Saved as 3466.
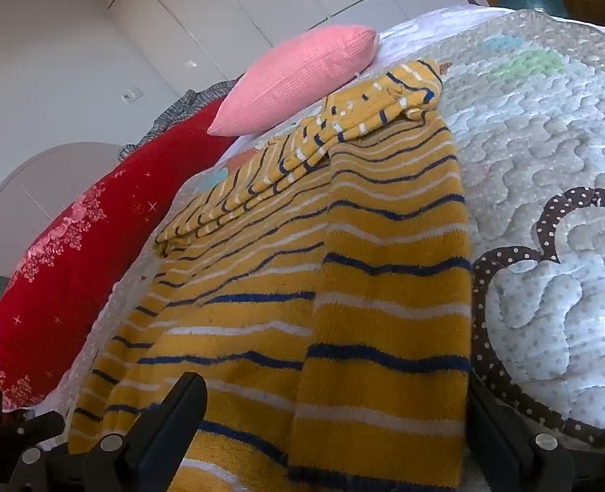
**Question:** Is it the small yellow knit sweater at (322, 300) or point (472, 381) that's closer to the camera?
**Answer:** point (472, 381)

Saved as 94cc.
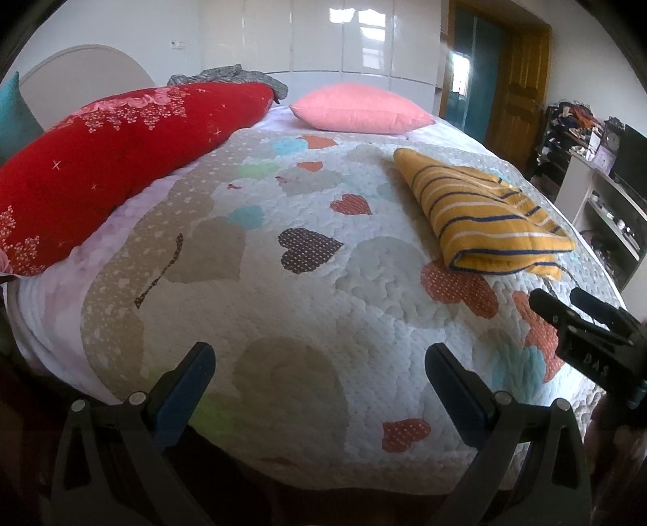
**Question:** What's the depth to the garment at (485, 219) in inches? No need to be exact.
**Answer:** 9 inches

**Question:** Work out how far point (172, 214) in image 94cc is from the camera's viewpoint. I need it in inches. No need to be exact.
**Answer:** 13 inches

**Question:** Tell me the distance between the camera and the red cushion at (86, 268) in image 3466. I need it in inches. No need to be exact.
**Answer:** 22 inches

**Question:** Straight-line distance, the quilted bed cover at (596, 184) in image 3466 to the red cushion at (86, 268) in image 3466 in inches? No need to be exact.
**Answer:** 30 inches

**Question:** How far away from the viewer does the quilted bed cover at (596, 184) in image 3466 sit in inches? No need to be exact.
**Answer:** 4 inches

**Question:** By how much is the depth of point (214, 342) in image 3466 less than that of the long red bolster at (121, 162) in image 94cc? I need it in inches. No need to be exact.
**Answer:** 5 inches

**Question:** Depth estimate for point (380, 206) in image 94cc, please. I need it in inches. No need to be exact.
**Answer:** 13 inches

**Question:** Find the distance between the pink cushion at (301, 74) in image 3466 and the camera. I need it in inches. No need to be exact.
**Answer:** 23 inches

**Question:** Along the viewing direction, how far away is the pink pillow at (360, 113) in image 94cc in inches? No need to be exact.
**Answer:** 23 inches

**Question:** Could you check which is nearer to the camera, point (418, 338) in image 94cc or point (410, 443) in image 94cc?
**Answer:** point (410, 443) in image 94cc

